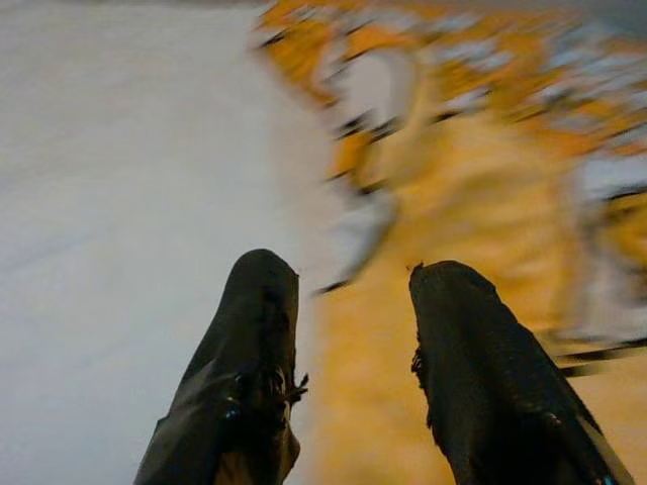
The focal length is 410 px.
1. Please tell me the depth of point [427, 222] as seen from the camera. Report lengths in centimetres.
approximately 30.2 centimetres
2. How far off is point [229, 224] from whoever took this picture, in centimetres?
approximately 37.4 centimetres
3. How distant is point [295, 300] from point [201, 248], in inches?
approximately 10.8 inches
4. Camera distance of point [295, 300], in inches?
approximately 3.6 inches
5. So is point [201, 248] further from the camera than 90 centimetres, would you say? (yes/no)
no
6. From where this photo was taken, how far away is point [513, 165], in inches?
approximately 11.8 inches
